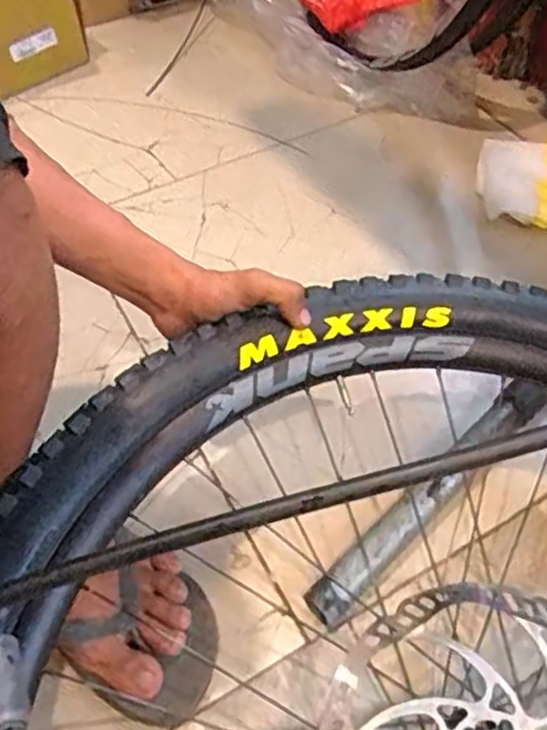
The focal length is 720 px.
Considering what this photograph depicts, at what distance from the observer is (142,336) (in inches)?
31.30

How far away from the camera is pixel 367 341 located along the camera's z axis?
556mm

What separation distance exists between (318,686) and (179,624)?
0.386 ft

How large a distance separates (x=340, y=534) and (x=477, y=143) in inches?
22.97

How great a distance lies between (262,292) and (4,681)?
1.015ft

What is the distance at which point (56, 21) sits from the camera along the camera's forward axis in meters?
1.074

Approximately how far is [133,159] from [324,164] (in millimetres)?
263

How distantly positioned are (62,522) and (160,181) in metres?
0.577

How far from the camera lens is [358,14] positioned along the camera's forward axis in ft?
3.532

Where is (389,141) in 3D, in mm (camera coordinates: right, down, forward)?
(168, -321, 1002)

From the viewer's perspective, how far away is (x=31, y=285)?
12.96 inches

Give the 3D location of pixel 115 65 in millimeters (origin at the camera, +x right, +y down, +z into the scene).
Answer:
(-249, -480, 1132)

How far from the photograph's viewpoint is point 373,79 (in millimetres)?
1019

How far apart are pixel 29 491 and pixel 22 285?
214 mm

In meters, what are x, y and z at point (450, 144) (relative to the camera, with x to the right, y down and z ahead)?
(0.248, -0.309, 0.973)

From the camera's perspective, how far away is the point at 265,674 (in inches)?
22.51

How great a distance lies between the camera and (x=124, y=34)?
1172 millimetres

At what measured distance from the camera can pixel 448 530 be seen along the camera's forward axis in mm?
635
